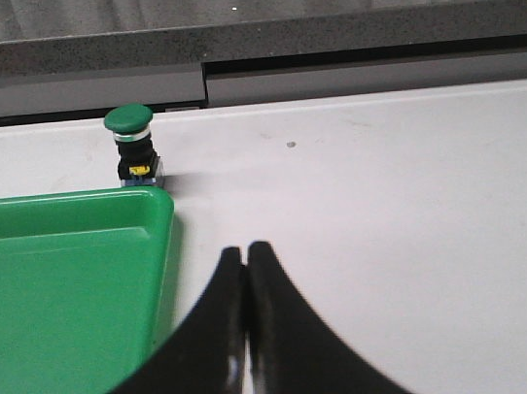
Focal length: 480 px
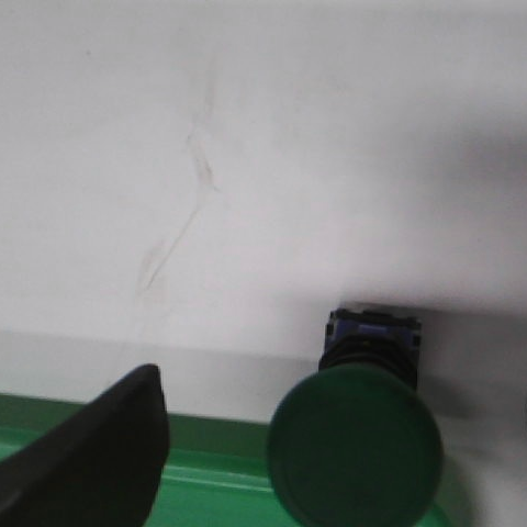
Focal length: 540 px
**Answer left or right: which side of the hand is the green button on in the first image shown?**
left

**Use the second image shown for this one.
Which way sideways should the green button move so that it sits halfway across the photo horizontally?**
left

